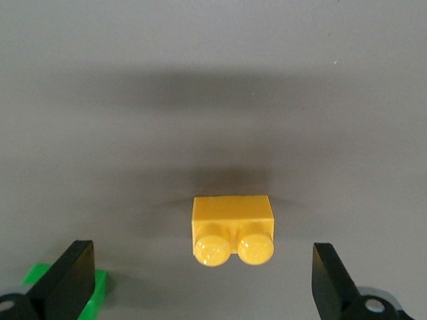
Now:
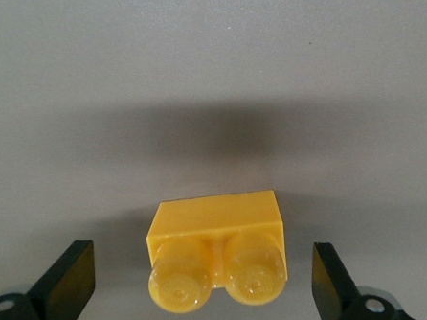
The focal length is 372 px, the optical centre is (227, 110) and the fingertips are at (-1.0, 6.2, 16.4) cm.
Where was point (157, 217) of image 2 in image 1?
[195, 208]
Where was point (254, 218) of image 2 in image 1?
[255, 214]
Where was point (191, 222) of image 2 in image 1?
[216, 213]
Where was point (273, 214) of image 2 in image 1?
[267, 212]
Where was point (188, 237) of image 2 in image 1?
[215, 223]
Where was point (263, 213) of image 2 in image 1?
[261, 211]
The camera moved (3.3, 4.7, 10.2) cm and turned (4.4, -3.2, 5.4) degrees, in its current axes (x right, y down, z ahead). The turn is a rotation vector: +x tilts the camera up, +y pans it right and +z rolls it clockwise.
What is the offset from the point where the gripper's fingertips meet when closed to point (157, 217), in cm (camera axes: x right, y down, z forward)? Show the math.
Match in image 1: (195, 208)
Lens distortion: small
Without the rotation = (195, 208) rotated by (-4.4, 3.2, -5.4) degrees = (226, 241)
Disparity in x = 226 - 157 = 69 px
Pixels from centre = 226 - 227 = -1 px
Depth = (focal length · move right - pixels from centre · move ahead) / disparity = (372 · 3.3 - (-1) · 10.2) / 69 = (1227.6 - (-10.2)) / 69 = 1237.8 / 69 = 17.9 cm
Right of the camera = (x - centre x) · depth / focal length = (157 - 227) · 17.9 / 372 = -3.4 cm
Down from the camera = (y - centre y) · depth / focal length = (217 - 110) · 17.9 / 372 = 5.1 cm
From the fingertips = (right, down, depth) - fingertips = (-3.4, 5.1, 17.9) - (-1.0, 6.2, 16.4) = (-2.4, -1.1, 1.5) cm
Between the fingers? no
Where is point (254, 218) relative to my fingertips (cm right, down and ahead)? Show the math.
Match in image 1: (255, 214)
Lens distortion: small
Without the rotation = (255, 214) rotated by (-4.4, 3.2, -5.4) degrees = (288, 242)
Disparity in x = 288 - 254 = 34 px
Pixels from centre = 288 - 227 = 61 px
Depth = (focal length · move right - pixels from centre · move ahead) / disparity = (372 · 3.3 - 61 · 10.2) / 34 = (1227.6 - 622.2) / 34 = 605.4 / 34 = 17.8 cm
Right of the camera = (x - centre x) · depth / focal length = (254 - 227) · 17.8 / 372 = 1.3 cm
Down from the camera = (y - centre y) · depth / focal length = (218 - 110) · 17.8 / 372 = 5.2 cm
From the fingertips = (right, down, depth) - fingertips = (1.3, 5.2, 17.8) - (-1.0, 6.2, 16.4) = (2.3, -1.0, 1.4) cm
Between the fingers? no
